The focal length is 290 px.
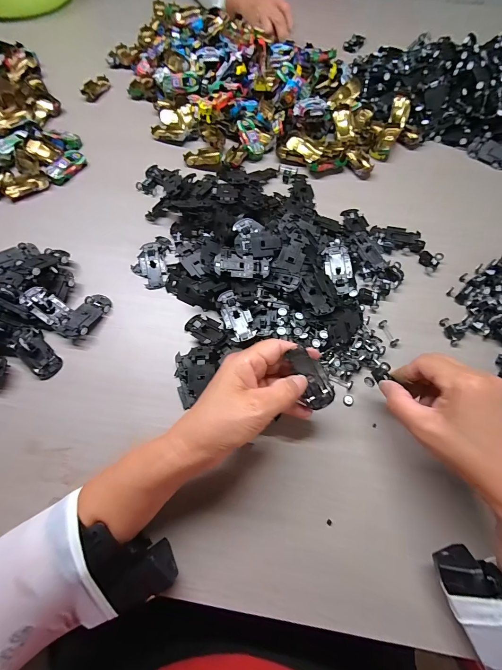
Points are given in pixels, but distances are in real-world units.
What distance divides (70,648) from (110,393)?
320 mm

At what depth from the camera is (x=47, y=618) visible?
0.207 meters

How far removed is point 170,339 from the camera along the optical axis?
1.137ft

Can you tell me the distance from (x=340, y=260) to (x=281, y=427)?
0.215 meters

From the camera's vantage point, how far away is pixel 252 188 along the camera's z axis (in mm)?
439

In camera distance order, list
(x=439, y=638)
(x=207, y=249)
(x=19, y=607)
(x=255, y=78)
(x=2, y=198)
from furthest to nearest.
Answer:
1. (x=255, y=78)
2. (x=2, y=198)
3. (x=207, y=249)
4. (x=439, y=638)
5. (x=19, y=607)

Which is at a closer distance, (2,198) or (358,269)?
(358,269)

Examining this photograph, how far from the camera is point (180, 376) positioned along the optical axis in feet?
1.078

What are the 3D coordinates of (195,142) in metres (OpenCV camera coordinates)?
(-0.095, -0.328, 0.499)

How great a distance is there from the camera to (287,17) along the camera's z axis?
547 millimetres

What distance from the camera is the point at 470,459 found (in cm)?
21.6

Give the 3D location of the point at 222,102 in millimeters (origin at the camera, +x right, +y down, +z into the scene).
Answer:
(-48, -392, 493)

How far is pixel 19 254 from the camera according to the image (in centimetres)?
39.3

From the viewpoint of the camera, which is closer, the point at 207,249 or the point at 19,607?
the point at 19,607

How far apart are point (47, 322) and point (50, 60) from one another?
59.8 centimetres

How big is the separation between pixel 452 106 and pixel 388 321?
1.373 feet

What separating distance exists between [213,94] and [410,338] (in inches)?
19.69

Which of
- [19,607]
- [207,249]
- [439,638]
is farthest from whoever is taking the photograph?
[207,249]

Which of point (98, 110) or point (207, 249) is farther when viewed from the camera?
point (98, 110)

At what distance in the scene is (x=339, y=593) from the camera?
0.858ft

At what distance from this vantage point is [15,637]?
7.87 inches

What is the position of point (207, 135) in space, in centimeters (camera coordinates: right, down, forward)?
(-7.4, -34.1, 50.0)

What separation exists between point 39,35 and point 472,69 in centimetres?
83.2
